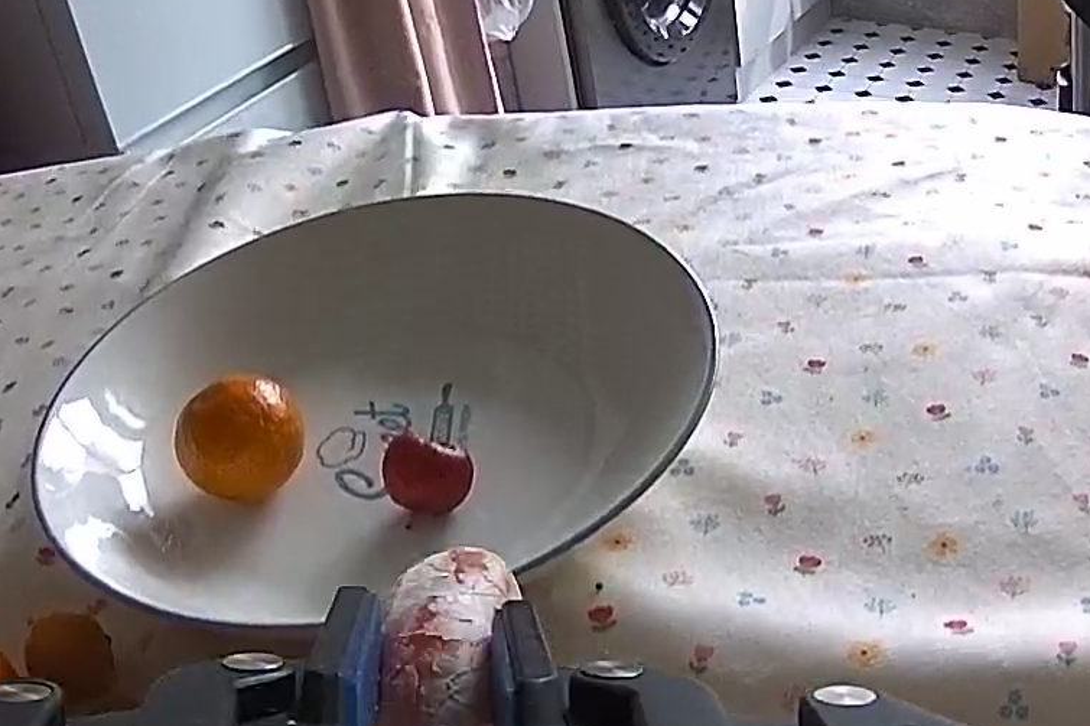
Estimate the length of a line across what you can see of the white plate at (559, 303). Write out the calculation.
Physical span ≈ 20.3 cm
Edges: (34, 512), (711, 306)
Apparent span = √((711 - 34)² + (512 - 306)²) = 708 px
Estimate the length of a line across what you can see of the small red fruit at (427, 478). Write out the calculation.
Physical span ≈ 2.6 cm
Edges: (382, 464), (470, 491)
Apparent span = √((470 - 382)² + (491 - 464)²) = 92 px
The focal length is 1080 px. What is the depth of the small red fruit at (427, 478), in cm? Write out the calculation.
Depth = focal length × physical span / apparent span = 1080 × 2.6 / 92 = 30.5 cm
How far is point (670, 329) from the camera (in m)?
0.313
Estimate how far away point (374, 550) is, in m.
0.299
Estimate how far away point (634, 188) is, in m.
0.460
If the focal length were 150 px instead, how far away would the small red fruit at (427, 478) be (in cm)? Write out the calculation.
Depth = focal length × physical span / apparent span = 150 × 2.6 / 92 = 4.2 cm
